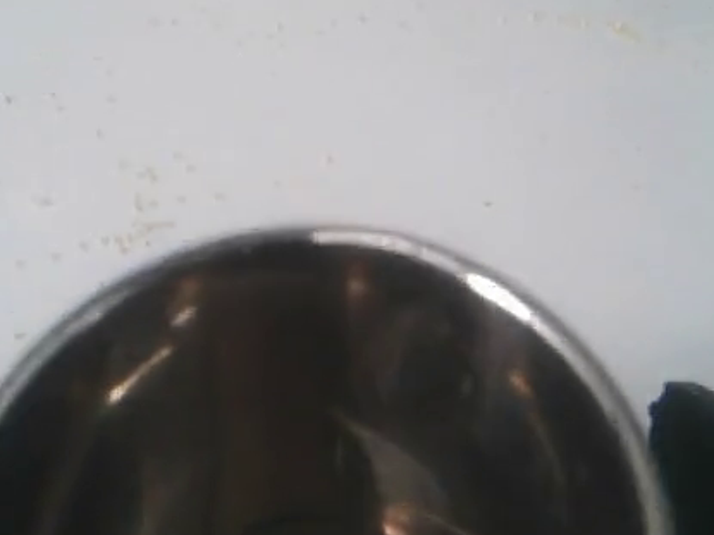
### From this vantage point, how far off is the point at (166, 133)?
246 mm.

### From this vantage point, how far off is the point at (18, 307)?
199 mm.

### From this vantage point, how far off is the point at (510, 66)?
272 mm.

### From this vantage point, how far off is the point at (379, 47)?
280 mm.

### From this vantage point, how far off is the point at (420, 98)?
260 mm.

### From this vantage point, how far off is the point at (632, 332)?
197 mm.

